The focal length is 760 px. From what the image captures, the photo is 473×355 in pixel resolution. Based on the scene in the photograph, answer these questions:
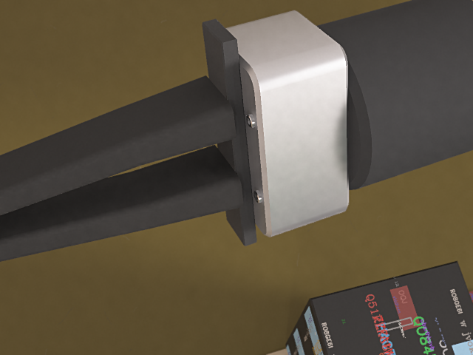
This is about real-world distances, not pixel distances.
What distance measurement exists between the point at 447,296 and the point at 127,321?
0.664ft

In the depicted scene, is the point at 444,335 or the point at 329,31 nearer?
the point at 329,31

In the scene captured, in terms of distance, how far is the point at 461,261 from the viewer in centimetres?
46.3

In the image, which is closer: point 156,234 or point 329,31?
point 329,31

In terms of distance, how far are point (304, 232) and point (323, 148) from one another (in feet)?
0.62

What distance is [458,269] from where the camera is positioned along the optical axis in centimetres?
32.3

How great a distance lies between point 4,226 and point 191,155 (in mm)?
77

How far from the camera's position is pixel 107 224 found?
276 millimetres

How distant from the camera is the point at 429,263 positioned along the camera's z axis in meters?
0.46

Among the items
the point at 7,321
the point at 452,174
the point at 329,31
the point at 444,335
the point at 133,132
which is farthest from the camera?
the point at 452,174

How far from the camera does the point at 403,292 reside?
0.32m

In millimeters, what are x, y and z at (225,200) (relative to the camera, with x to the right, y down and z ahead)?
(-4, 9, 289)

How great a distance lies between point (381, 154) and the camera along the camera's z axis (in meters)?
0.28

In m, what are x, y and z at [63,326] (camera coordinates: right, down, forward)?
(-0.101, 0.087, 0.446)

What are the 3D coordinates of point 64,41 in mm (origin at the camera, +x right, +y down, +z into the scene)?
(-116, -92, 512)

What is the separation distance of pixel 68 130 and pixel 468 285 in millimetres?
284

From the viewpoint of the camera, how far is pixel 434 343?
12.29 inches

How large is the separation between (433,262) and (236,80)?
0.24m

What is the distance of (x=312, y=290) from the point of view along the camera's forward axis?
45.6 cm

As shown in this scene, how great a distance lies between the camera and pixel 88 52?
51.0cm

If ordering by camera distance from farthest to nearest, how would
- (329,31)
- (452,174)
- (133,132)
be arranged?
(452,174), (329,31), (133,132)

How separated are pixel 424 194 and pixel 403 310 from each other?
0.17m
